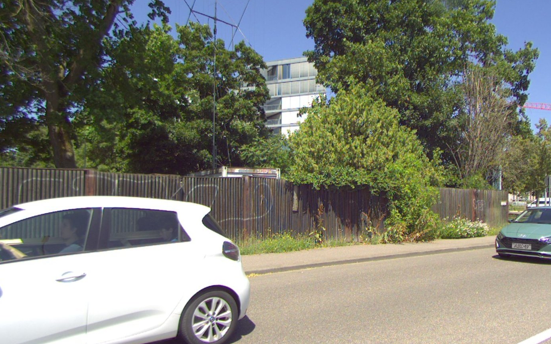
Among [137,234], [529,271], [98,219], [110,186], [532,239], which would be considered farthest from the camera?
[532,239]

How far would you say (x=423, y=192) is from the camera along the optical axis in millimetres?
14457

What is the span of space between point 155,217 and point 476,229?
1572 centimetres

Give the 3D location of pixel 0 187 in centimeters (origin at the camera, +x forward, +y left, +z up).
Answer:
(807, 544, -31)

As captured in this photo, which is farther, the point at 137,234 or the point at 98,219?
the point at 137,234

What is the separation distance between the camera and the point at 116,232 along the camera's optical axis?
170 inches

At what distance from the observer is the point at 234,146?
3529cm

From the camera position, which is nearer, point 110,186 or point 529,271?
point 529,271

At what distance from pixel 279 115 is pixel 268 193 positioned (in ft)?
230

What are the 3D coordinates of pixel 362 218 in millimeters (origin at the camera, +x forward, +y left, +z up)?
(13804, -3113, -1593)

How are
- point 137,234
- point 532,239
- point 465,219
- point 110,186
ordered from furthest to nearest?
point 465,219
point 532,239
point 110,186
point 137,234

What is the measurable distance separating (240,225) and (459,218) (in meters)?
14.7

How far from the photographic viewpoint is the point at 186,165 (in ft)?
102

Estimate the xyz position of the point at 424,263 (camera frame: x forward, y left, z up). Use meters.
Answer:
(9.17, -3.59, -2.11)

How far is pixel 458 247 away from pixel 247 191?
7.20 metres

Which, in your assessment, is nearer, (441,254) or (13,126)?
(441,254)

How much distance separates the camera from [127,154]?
30241 mm

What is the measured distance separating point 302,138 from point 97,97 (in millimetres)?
8213

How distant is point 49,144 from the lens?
1685 cm

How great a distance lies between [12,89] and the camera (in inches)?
605

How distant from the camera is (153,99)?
30.2 m

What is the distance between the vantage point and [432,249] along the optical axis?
11.8m

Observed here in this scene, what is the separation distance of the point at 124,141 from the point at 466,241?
22643 mm
